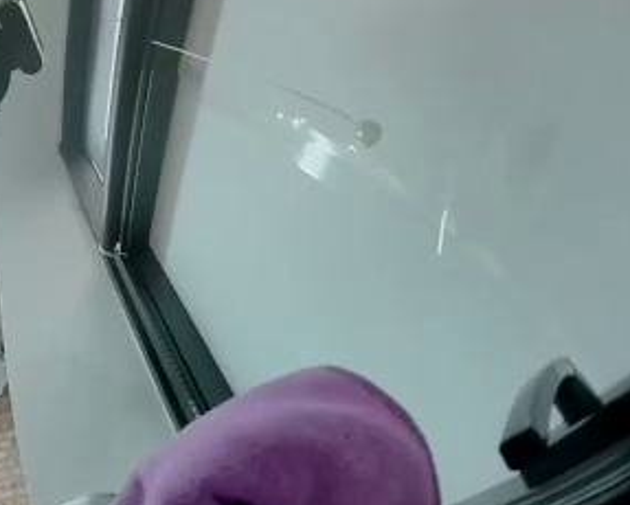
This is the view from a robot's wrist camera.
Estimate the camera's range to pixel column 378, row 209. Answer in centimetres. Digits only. 37.3
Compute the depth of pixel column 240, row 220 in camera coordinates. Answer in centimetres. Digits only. 52.5
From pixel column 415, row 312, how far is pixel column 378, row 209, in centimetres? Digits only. 11.0
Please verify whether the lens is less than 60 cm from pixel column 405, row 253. Yes
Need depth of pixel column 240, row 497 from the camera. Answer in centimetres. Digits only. 7.3
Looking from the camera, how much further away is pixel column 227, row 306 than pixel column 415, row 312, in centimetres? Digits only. 20.9
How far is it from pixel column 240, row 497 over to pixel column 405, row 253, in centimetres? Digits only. 30.7
